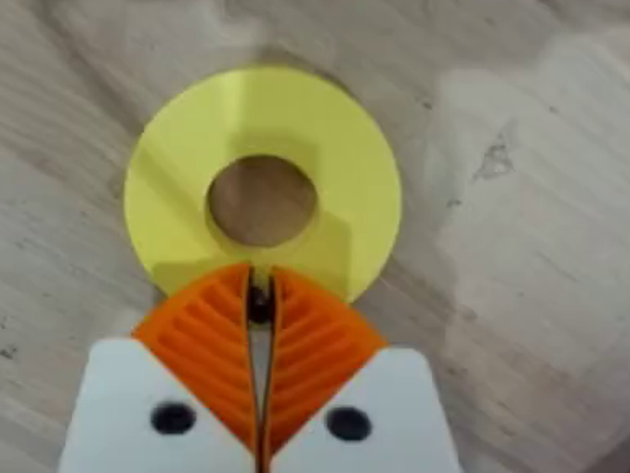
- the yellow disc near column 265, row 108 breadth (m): 0.074
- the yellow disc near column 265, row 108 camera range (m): 0.156
